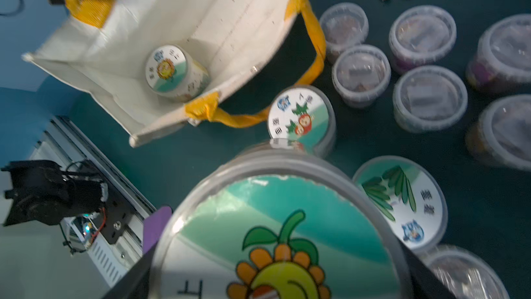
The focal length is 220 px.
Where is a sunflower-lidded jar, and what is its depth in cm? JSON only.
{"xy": [279, 249], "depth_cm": 6.5}
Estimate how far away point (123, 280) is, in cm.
6.9
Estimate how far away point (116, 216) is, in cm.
41.9
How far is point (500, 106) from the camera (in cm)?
22.5
